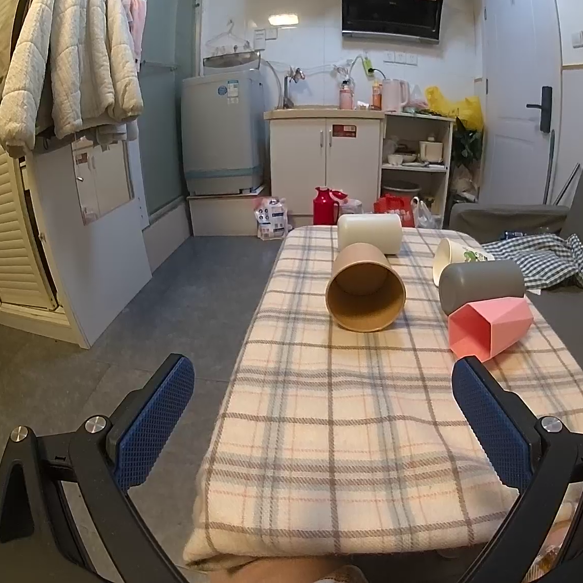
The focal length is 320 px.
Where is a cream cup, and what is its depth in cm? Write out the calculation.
Location: (369, 234)
Edge pixels: (337, 234), (403, 234)
Apparent size = 403 - 337 = 66 px
Physical size ≈ 10.9 cm
Depth = focal length * physical size / apparent size = 320 * 10.9 / 66 = 52.8 cm
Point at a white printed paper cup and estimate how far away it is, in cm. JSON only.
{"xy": [458, 255], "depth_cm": 41.0}
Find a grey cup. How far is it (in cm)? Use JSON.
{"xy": [481, 281], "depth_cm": 34.9}
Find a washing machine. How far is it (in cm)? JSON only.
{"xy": [221, 136], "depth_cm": 175.8}
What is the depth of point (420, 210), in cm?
188.3
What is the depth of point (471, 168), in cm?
206.7
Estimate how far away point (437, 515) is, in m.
0.16
